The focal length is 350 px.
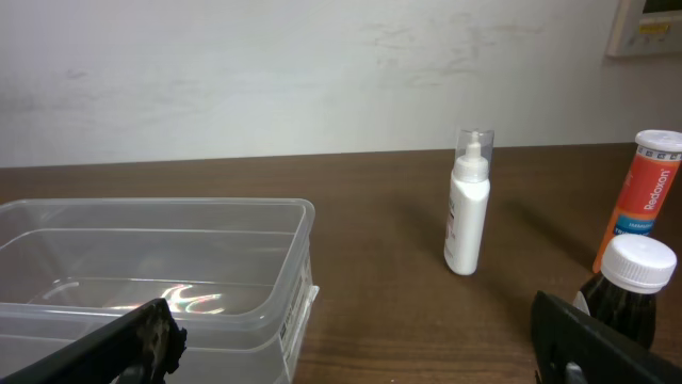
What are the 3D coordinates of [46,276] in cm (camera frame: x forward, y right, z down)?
(36.4, -31.0, 9.1)

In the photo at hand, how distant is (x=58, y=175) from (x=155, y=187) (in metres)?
0.247

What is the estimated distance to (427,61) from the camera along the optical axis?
571 millimetres

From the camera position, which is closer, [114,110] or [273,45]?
[273,45]

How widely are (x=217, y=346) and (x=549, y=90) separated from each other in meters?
0.622

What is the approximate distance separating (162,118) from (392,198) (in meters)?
0.468

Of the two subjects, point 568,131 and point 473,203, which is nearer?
point 473,203

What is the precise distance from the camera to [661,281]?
0.184m

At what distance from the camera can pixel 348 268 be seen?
0.359 meters

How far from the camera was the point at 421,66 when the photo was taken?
22.65 inches

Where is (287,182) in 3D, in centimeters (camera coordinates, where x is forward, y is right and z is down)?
(55.5, -8.1, -1.3)

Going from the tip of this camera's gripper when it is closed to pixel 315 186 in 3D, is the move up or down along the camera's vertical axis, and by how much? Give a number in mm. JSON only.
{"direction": "up", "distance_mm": 42}

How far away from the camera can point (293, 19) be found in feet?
1.823

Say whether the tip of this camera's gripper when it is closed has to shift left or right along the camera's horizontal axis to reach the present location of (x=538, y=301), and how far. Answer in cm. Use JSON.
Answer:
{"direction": "right", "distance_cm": 5.1}

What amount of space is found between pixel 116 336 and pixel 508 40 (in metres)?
0.633

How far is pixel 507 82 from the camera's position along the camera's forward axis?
1.889 ft

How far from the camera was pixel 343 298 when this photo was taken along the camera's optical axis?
0.325 m

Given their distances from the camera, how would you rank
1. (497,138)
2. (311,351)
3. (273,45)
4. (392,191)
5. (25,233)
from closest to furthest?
(311,351)
(25,233)
(392,191)
(273,45)
(497,138)

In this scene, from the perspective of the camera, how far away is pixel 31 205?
13.06 inches

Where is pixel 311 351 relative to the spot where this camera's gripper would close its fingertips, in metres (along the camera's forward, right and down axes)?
(0.183, -0.021, 0.095)

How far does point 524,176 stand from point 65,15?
0.785m

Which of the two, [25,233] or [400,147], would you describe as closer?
[25,233]

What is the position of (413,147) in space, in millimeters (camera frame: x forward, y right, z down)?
(639, 141, -79)

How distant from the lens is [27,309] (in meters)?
0.218

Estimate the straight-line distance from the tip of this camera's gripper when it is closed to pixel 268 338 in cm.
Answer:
13.0

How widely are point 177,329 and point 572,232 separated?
1.366ft

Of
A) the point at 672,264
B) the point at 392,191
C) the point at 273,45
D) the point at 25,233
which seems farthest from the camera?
the point at 273,45
